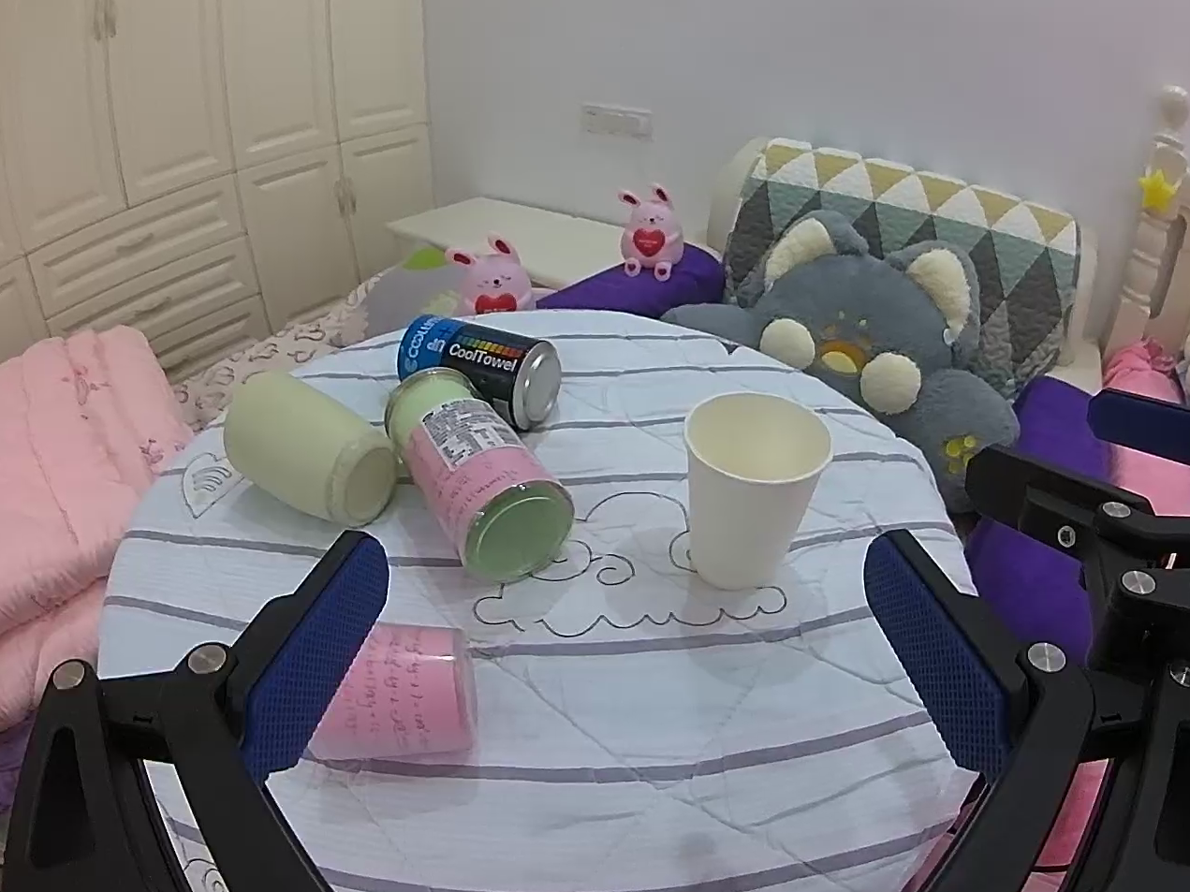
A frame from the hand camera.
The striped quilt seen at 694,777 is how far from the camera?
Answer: Around 19.5 centimetres
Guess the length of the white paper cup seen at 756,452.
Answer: Around 10.0 centimetres
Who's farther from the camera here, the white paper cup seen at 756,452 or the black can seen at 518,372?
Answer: The black can
